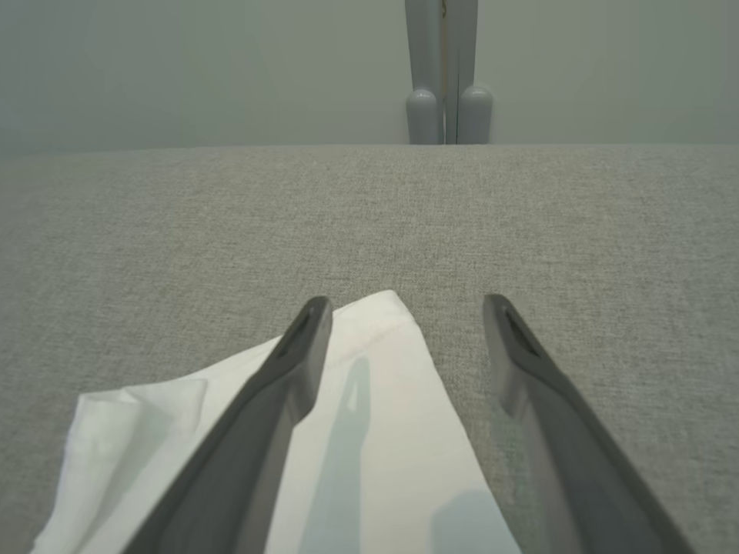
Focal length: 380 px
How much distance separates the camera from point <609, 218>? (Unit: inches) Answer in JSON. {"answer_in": 6.6}
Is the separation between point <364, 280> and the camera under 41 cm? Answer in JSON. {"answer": true}
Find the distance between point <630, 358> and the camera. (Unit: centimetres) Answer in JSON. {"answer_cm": 12.7}
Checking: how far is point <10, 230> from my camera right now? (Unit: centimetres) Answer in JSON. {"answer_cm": 22.7}
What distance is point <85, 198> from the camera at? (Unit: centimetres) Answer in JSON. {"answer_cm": 23.8}
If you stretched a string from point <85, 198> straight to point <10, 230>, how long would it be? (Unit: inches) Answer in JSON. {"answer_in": 1.7}
